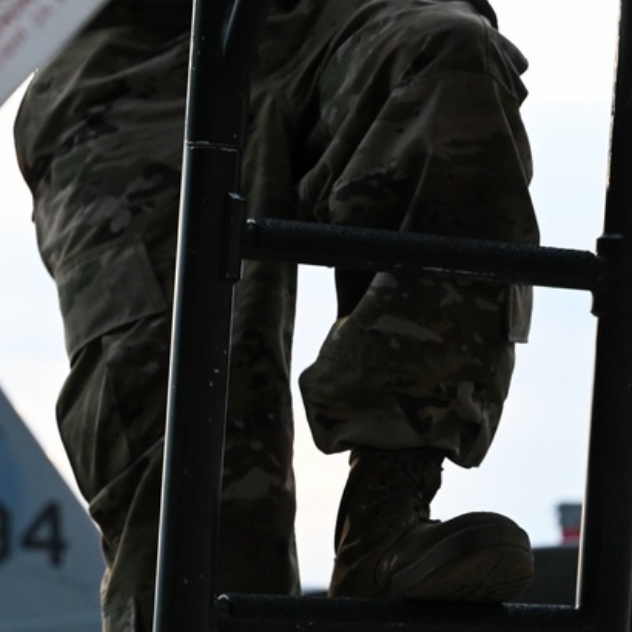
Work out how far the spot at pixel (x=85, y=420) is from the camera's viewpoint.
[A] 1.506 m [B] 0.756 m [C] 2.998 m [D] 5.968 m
[C] 2.998 m

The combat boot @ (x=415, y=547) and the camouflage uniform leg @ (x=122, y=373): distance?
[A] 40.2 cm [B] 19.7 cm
[A] 40.2 cm

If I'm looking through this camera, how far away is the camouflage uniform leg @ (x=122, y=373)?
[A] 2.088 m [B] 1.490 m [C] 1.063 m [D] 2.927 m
[D] 2.927 m

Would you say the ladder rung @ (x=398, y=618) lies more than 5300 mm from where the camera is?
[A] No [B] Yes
[A] No

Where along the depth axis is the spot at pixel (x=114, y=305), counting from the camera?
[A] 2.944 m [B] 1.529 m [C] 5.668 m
[A] 2.944 m

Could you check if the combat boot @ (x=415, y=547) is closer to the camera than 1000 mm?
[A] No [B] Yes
[A] No

